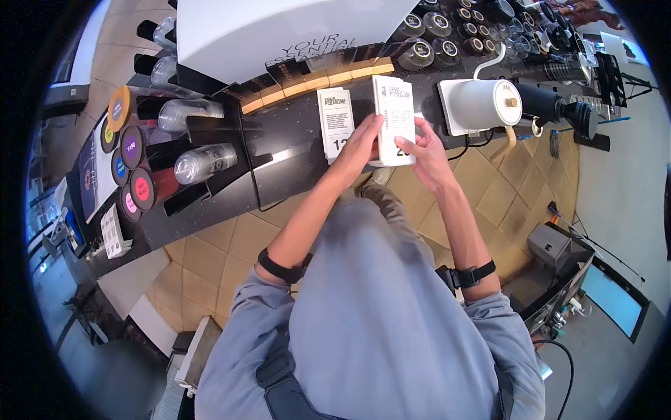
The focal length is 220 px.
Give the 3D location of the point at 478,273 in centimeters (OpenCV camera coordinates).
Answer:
(23.4, 11.4, 34.5)

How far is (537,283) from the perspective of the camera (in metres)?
1.538

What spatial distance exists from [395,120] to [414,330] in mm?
325

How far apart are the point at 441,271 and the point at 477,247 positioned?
3.30 inches

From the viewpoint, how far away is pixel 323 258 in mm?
357

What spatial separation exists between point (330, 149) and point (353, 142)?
13.3 centimetres

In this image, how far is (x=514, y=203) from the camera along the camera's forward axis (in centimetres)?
171.5

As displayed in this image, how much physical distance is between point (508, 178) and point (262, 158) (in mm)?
1969

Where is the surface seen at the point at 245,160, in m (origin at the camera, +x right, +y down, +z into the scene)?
(-0.252, -0.120, 0.447)

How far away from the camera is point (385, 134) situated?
349 millimetres

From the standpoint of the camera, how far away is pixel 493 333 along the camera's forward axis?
0.770 feet

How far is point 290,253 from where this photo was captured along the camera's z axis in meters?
0.339

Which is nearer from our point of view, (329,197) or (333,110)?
(329,197)

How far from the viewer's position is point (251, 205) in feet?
1.685

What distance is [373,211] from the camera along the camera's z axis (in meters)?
0.503

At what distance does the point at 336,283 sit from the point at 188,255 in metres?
1.843

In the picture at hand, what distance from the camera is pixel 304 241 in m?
0.352

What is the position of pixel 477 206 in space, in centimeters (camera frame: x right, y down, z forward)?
(111.1, -5.2, 171.7)

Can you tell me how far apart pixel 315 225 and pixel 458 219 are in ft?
0.827
